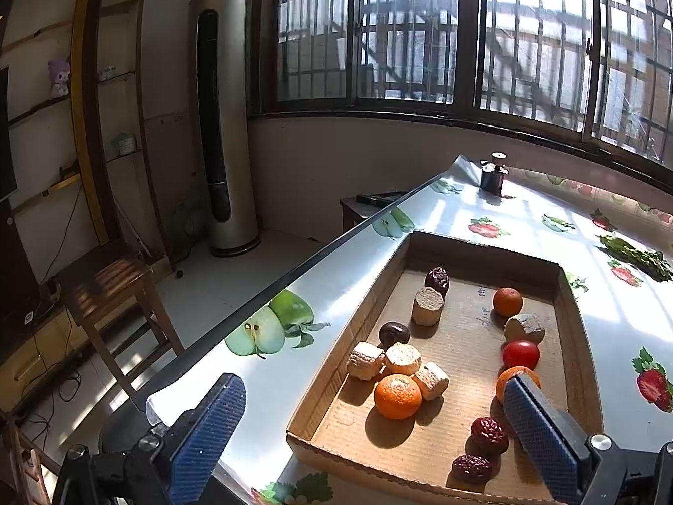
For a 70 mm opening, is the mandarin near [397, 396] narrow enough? yep
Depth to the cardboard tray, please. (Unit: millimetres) 196 mm
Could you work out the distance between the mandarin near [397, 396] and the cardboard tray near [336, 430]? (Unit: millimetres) 50 mm
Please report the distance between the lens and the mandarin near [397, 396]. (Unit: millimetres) 193 mm
